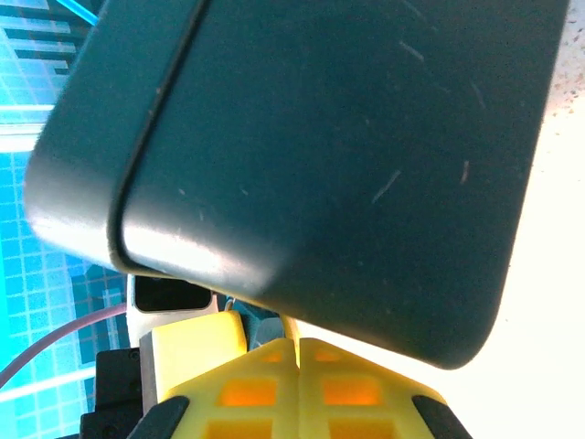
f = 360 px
Query: how far apart the spot at pixel x=513, y=71 and the spot at pixel x=569, y=237
(in centimeters) Number only.
Result: 11.6
Query: Between the spot at pixel x=361, y=270 and the spot at pixel x=459, y=36, what's the distance? (in centimeters) Number only.
Result: 4.6
Query: Estimate the camera's range to the spot at pixel x=459, y=36. (in centimeters) Number only.
Result: 6.4
